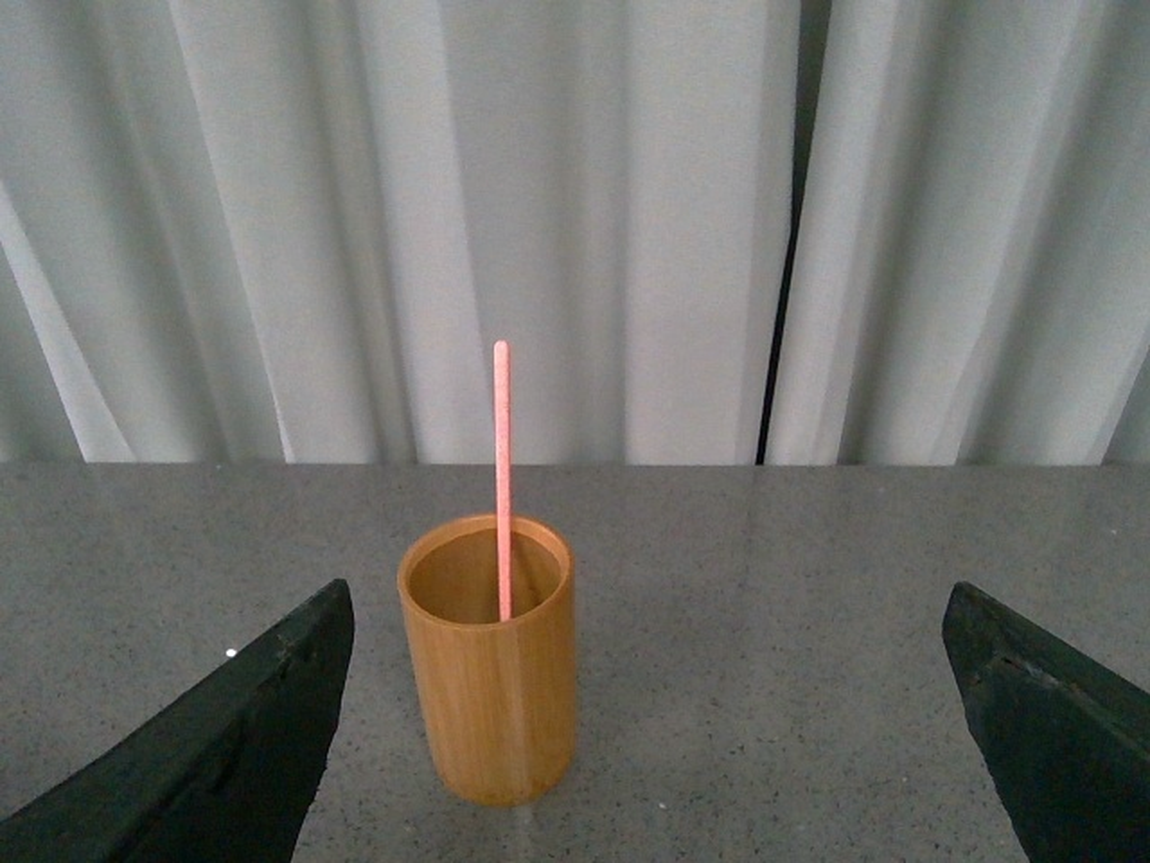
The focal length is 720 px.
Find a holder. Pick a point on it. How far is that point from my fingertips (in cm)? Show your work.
Where the fingertips would meet: at (632, 601), depth ~ 10.0 cm
Holder: at (489, 660), depth ~ 30.7 cm
Ahead = object depth - fingertip depth = 30.7 - 10.0 = 20.7 cm
Right of the fingertips ~ -4.5 cm
Down from the fingertips ~ 7.2 cm
Distance = sqrt(ahead**2 + right**2 + down**2) = sqrt(20.7**2 + (-4.5)**2 + 7.2**2) = 22.4 cm
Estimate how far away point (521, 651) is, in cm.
31.0
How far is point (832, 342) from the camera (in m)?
0.587
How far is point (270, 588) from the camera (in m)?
0.512
